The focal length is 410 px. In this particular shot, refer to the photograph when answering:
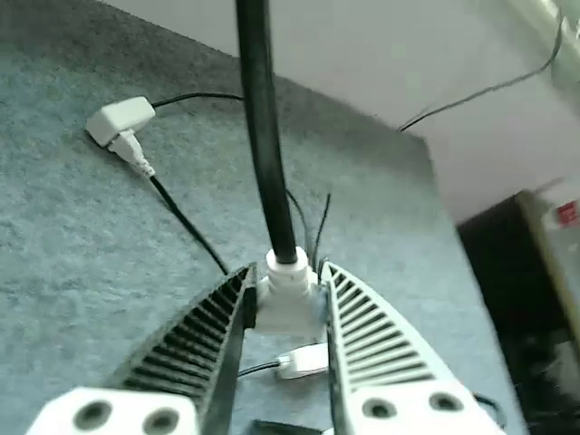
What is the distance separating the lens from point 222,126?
43.5 centimetres

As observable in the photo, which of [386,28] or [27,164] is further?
[386,28]

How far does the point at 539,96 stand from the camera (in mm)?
695

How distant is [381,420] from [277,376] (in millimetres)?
280

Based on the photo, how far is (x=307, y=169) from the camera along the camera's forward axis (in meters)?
0.497

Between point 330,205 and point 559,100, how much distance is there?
20.15 inches

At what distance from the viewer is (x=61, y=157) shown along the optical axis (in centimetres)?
30.6

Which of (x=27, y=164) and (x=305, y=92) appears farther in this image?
(x=305, y=92)

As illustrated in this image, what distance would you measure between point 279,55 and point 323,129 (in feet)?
0.374

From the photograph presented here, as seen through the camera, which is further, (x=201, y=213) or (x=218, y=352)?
(x=201, y=213)

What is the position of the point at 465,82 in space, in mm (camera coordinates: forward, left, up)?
(625, -267, 207)

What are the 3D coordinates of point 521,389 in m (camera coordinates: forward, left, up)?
(1.379, -0.778, -0.575)

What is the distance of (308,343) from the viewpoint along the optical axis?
36.8 centimetres

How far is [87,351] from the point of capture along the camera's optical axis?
0.253 metres

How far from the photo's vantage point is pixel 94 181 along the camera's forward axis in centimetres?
31.3

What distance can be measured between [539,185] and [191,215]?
3.269 feet

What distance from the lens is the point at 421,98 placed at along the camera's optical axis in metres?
0.642

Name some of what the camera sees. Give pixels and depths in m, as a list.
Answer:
- white two-prong plug (288, 294): 0.123 m
